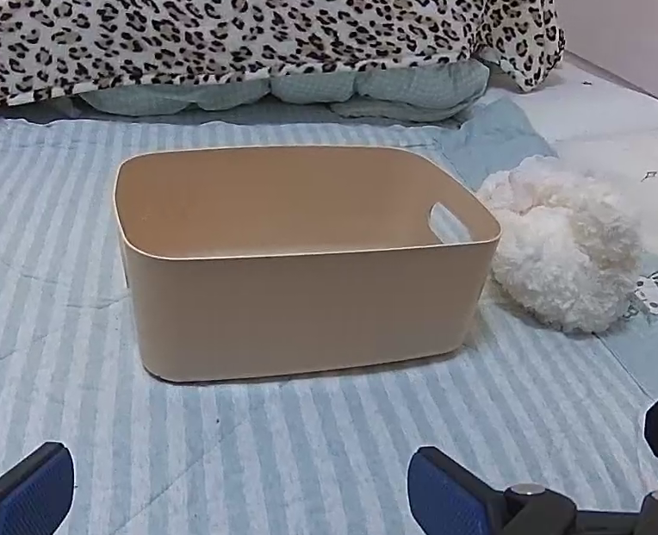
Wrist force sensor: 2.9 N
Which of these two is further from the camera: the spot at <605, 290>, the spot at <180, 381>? The spot at <605, 290>.
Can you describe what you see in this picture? An open tan plastic bin sits on a light blue and white striped bedspread, with a fluffy white object to its right, leopard-print fabric behind it and gripper fingers at the bottom edge.
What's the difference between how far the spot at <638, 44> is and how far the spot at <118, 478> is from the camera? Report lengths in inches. ~30.7 inches.
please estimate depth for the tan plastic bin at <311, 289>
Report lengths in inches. ~17.1 inches.
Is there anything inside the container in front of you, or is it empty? It looks empty from here.
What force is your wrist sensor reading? 2.9 N
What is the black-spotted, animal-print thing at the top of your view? It is leopard-print fabric, which looks like a pillow or blanket.
